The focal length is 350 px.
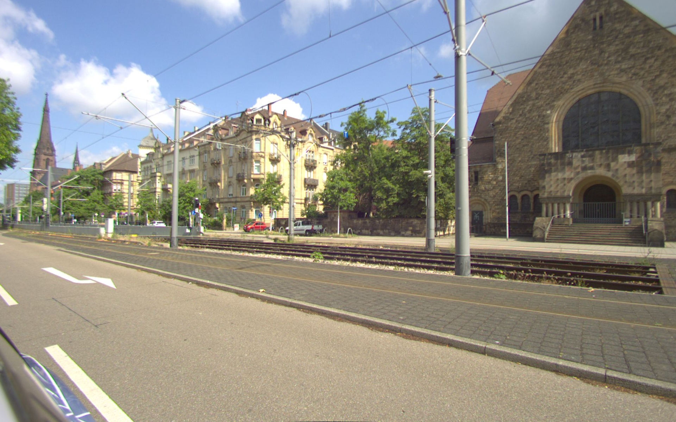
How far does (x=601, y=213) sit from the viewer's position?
28341 millimetres

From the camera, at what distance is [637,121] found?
2776 centimetres

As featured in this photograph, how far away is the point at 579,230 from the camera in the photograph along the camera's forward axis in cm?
2582

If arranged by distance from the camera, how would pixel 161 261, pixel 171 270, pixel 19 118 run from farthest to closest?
1. pixel 19 118
2. pixel 161 261
3. pixel 171 270

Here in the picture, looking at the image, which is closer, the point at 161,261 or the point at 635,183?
the point at 161,261

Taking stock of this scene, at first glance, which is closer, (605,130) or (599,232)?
(599,232)

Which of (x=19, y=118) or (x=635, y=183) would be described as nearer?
(x=635, y=183)

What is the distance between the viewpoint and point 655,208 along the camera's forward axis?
24.1m

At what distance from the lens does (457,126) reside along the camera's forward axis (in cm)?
861

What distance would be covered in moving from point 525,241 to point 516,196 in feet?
22.3

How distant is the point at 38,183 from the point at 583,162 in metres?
51.4

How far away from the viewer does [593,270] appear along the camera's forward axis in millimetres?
10261

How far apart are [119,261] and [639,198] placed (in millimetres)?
31073

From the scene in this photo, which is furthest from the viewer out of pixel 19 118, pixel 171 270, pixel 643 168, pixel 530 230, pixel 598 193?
pixel 19 118

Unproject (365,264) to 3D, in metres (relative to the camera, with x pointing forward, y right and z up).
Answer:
(11.60, 1.07, -1.76)

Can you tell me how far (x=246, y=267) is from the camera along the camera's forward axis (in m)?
10.1

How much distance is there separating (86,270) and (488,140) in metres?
40.2

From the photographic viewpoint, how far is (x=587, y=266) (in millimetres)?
10417

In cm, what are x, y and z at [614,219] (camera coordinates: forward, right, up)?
(2593, 2079, -73)

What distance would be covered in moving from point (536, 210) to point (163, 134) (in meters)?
30.7

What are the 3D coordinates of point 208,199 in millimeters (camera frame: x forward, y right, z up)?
(67646, -23900, 2002)

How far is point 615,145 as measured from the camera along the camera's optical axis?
2868cm

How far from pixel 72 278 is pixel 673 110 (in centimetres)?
3703
